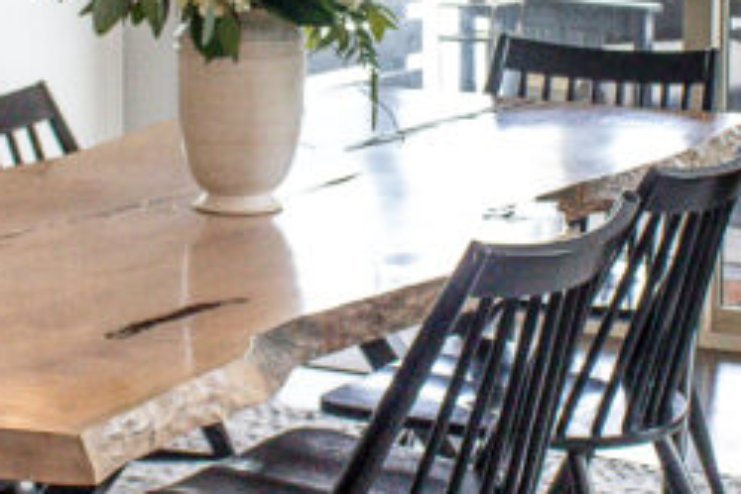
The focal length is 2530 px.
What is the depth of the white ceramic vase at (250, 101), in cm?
346.3
